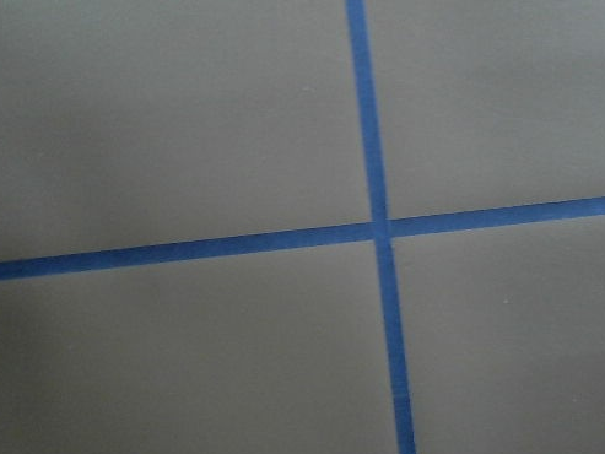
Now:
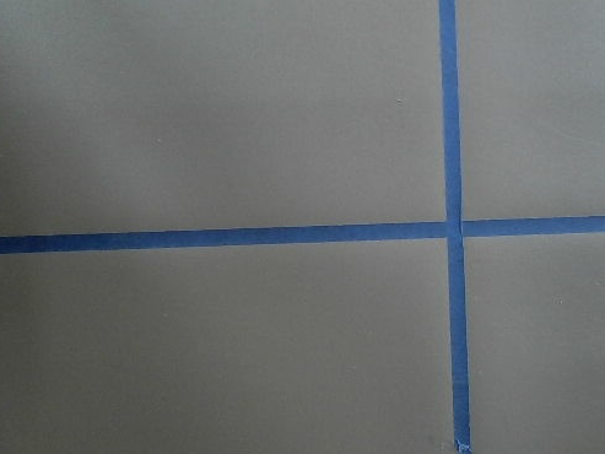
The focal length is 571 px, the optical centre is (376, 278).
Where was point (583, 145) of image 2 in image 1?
[518, 124]
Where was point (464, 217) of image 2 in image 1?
[391, 216]
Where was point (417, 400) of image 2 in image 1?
[355, 419]
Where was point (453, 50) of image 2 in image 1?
[365, 28]
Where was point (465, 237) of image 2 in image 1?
[394, 237]
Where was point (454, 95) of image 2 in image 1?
[370, 78]
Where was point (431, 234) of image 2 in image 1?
[356, 237]
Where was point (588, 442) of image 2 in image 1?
[544, 449]
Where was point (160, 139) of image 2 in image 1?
[42, 153]
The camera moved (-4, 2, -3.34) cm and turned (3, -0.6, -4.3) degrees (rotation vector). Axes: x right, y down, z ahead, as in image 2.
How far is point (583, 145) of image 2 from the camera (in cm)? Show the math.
Match in image 1: (518, 124)
Lens distortion: small
Without the rotation = (518, 124) rotated by (-3, 0.6, 4.3) degrees = (533, 166)
Disparity in x = 533 - 583 = -50 px
Pixels from centre = 533 - 376 = 157 px
Depth = (focal length * move right - pixels from centre * move ahead) / disparity = (571 * (-4) - 157 * (-3.34)) / (-50) = (-2284 - (-524.38)) / (-50) = -1759.62 / (-50) = 35.2 cm
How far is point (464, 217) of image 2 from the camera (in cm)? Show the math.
Match in image 1: (391, 216)
Lens distortion: small
Without the rotation = (391, 216) rotated by (-3, 0.6, 4.3) degrees = (400, 248)
Disparity in x = 400 - 464 = -64 px
Pixels from centre = 400 - 376 = 24 px
Depth = (focal length * move right - pixels from centre * move ahead) / disparity = (571 * (-4) - 24 * (-3.34)) / (-64) = (-2284 - (-80.16)) / (-64) = -2203.84 / (-64) = 34.4 cm
